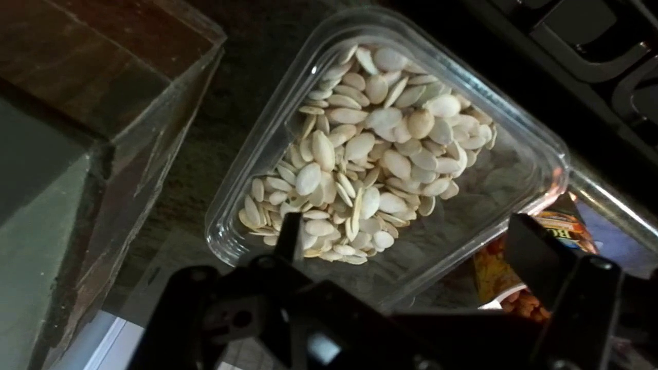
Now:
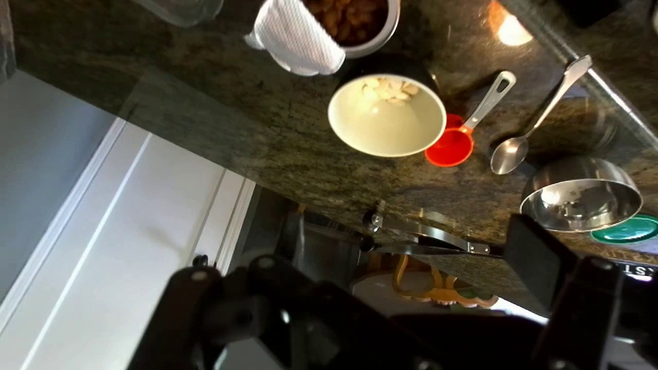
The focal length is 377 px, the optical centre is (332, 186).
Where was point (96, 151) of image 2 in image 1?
[112, 325]
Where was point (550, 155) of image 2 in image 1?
out of view
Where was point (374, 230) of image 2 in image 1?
out of view
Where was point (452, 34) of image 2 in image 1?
hidden
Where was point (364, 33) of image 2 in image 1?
hidden
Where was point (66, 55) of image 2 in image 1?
hidden
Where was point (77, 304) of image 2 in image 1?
out of view
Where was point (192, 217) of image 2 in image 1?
out of view
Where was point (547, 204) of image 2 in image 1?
out of view
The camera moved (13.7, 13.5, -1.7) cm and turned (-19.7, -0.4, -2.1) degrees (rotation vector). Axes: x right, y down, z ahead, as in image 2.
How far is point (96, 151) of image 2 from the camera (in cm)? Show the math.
In image 1: (112, 325)
Lens distortion: small
With the camera's turn undone = (112, 325) rotated by (19.7, 0.4, 2.1) degrees = (126, 182)
Parallax in y = 182 - 151 = 31 px
Pixels from centre = 182 - 186 = -4 px
Depth = (focal length · move down - pixels from centre · move ahead) / parallax = (377 · 13.5 - (-4) · (-1.7)) / 31 = (5089.5 - 6.8) / 31 = 5082.7 / 31 = 164.0 cm
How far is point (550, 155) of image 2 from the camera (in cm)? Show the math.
In image 1: out of view, so can't triangulate
Estimated depth ≈ 46.0 cm
